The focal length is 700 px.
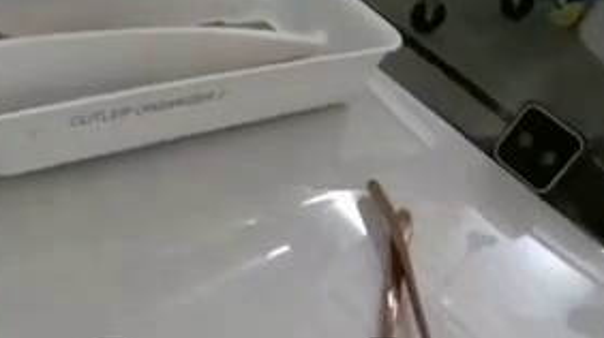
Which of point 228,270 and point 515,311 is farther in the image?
point 515,311

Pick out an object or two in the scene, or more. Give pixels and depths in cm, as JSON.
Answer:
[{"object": "spoon", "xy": [388, 277], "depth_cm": 36.3}]

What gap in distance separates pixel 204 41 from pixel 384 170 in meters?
0.131

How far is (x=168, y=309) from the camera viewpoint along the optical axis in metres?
0.299

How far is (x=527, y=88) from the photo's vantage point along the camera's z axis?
2.647 meters

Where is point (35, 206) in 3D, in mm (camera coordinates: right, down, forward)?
(-127, 17, 317)

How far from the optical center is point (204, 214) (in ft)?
1.156

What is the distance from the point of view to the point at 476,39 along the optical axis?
2.842m

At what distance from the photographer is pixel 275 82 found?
1.288 ft

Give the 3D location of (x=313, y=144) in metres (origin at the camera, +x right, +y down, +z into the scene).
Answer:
(0.005, -0.014, 0.429)

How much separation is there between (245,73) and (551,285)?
0.674 ft

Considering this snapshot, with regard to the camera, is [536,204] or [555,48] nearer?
[536,204]

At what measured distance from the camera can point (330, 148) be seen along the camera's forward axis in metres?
0.432

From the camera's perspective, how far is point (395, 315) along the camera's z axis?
344mm

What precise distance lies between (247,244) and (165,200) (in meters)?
0.048

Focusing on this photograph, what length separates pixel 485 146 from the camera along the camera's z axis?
48.8cm

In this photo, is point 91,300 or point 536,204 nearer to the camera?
point 91,300

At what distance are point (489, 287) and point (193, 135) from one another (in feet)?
0.594
